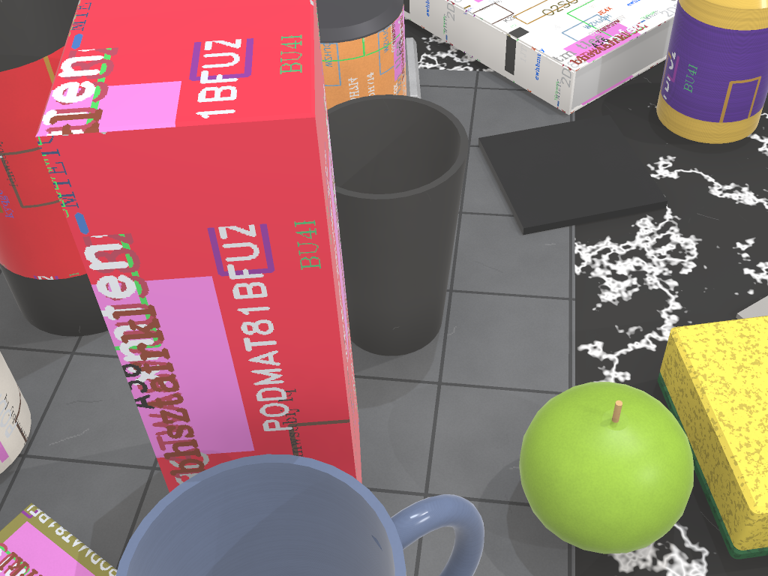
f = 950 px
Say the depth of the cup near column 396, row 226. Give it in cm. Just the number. 38.1
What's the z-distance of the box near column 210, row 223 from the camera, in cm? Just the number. 24.5
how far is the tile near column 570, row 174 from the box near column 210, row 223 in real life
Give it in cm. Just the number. 32.6
